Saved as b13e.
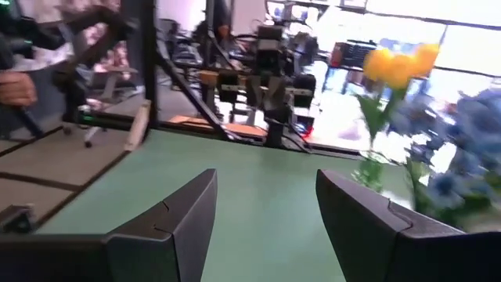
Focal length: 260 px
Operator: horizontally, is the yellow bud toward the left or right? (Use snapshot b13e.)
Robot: Right
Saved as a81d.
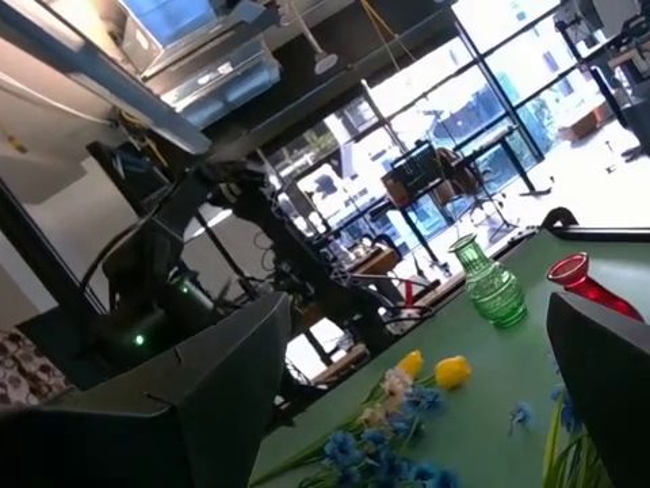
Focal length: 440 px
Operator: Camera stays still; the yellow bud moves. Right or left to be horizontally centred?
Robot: Left
